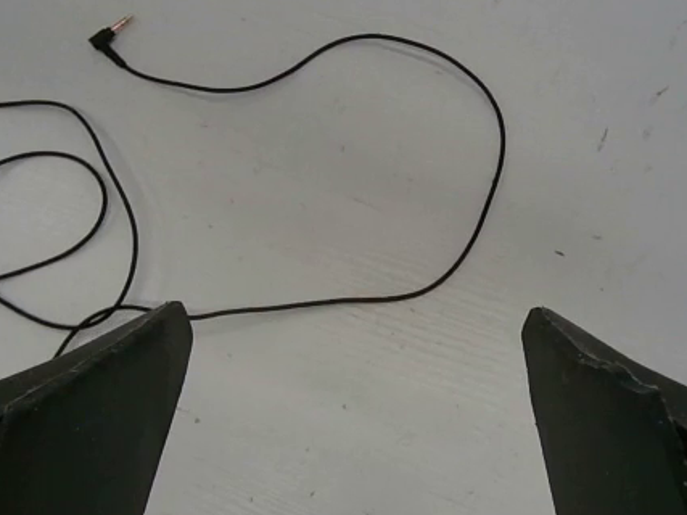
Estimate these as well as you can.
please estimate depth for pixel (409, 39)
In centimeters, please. 35.3
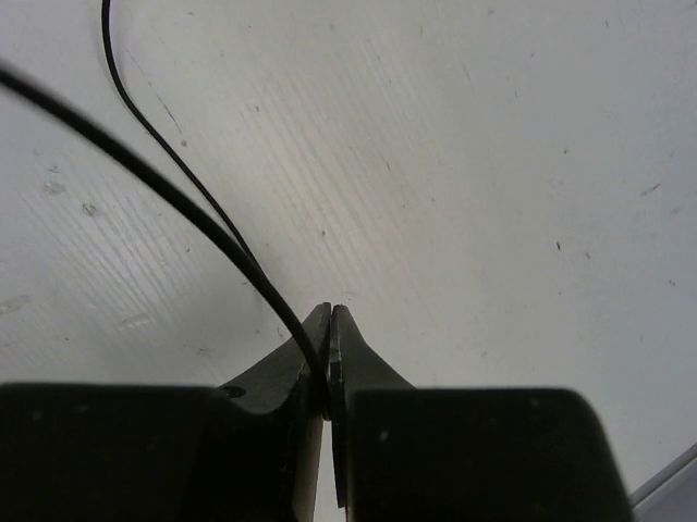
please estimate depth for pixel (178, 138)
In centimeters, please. 18.0
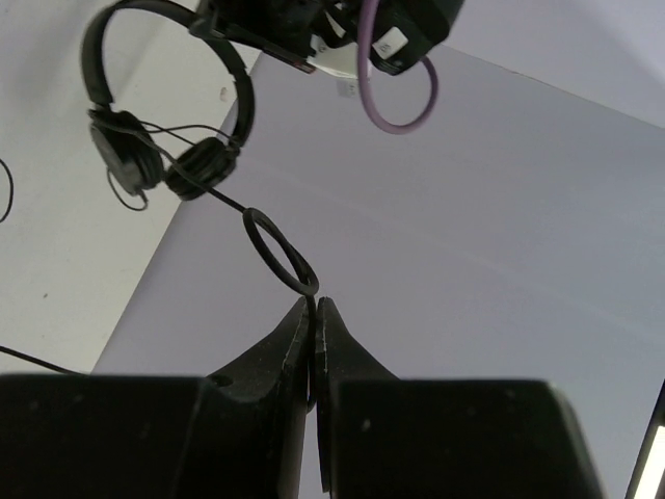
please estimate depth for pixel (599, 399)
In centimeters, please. 73.7
